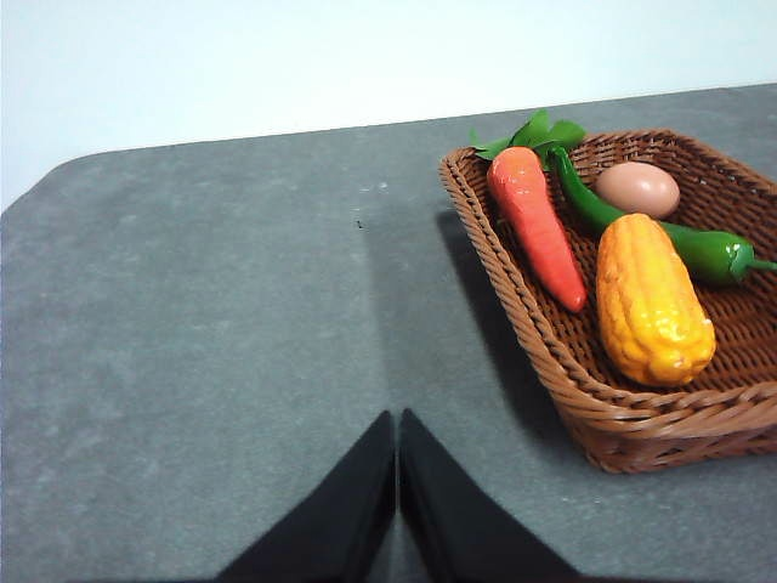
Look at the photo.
[request] Suppose the picture is rotated 270 degrees counterclockwise. Is the corn near (650, 299) then in the bottom or top half?
A: bottom
B: top
[reply] A
[request] Is it true that the carrot near (537, 226) is anywhere but the left half of the image?
A: no
B: yes
[reply] B
[request] Suppose the photo fades out column by column, beginning on the left. Is the corn near (650, 299) gone before the middle of the picture?
A: yes
B: no
[reply] B
